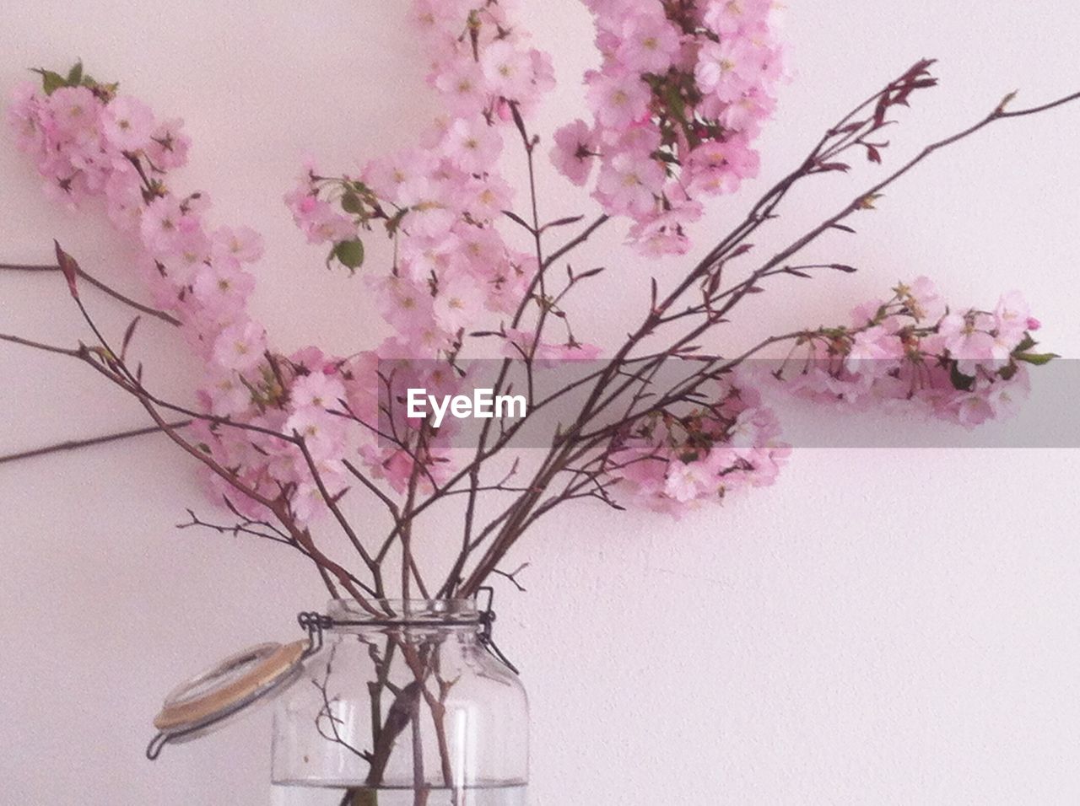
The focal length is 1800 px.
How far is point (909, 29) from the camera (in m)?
1.26
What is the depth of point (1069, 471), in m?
1.24
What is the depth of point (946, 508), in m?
1.23
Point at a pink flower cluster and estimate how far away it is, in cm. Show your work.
Position in the image: (195, 285)
Edges: (65, 84), (331, 489)
Apparent span = √((331 − 65)² + (489 − 84)²) = 485 px
Real span ≈ 30.9 cm
Distance from the camera = focal length × real span ÷ apparent span = 1800 × 30.9 ÷ 485 = 114.7 cm
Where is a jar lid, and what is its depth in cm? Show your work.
Position in the image: (229, 687)
Edges: (154, 726), (308, 645)
Apparent span = √((308 − 154)² + (726 − 645)²) = 174 px
Real span ≈ 9.7 cm
Distance from the camera = focal length × real span ÷ apparent span = 1800 × 9.7 ÷ 174 = 100.3 cm
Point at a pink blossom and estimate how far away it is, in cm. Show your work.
Position in the image: (629, 184)
Edges: (597, 196), (663, 169)
Apparent span = √((663 − 597)² + (196 − 169)²) = 71 px
Real span ≈ 4.1 cm
Distance from the camera = focal length × real span ÷ apparent span = 1800 × 4.1 ÷ 71 = 103.9 cm
